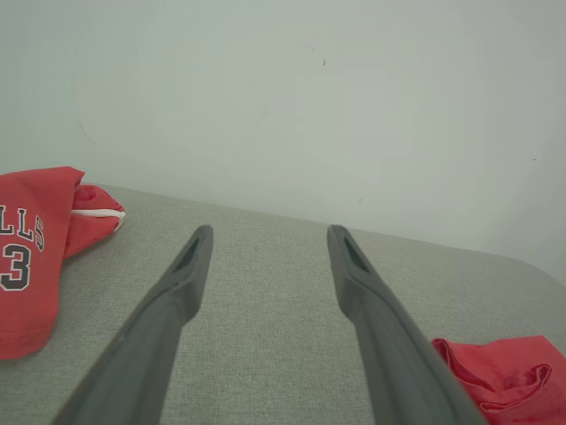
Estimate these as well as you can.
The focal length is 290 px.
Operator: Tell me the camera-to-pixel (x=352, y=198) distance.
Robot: ~64.1 cm
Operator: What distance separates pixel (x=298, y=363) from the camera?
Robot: ~23.4 cm
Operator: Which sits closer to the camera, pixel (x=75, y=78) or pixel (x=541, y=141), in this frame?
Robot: pixel (x=75, y=78)
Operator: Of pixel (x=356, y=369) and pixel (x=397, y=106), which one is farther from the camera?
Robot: pixel (x=397, y=106)
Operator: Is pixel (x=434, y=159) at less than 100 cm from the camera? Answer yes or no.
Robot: yes
